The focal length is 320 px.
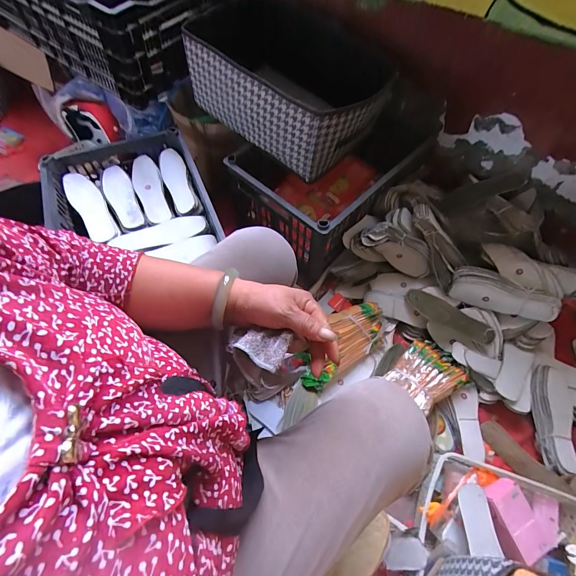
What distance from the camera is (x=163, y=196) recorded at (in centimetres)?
85.2

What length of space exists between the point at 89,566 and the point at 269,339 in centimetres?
22.4

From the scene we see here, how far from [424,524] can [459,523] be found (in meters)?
0.063

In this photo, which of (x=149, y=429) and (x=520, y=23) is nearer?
(x=149, y=429)

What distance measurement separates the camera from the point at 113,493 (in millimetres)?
181

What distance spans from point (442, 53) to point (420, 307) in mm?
608

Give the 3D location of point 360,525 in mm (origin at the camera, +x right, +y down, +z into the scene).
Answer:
(73, 238, 324)

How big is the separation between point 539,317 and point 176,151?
103.9cm

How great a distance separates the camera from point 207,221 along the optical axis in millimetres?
784

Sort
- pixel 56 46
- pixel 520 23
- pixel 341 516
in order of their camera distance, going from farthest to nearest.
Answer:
pixel 56 46 → pixel 520 23 → pixel 341 516

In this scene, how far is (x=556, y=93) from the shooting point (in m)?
0.722

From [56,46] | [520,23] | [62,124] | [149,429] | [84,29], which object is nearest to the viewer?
[149,429]

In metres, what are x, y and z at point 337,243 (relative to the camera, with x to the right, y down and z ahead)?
(0.129, -0.115, 0.842)

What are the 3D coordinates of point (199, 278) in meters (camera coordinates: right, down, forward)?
(-0.101, -0.011, 0.369)

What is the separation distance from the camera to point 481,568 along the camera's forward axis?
435 millimetres

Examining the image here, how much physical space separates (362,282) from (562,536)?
643 millimetres

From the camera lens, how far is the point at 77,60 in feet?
3.127

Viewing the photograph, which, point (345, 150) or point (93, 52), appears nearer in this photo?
point (345, 150)

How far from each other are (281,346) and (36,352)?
0.684ft

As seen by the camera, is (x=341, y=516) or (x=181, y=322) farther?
(x=181, y=322)

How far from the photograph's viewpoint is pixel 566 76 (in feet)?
2.293

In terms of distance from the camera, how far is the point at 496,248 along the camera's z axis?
35.41 inches

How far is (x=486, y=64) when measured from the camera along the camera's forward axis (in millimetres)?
742
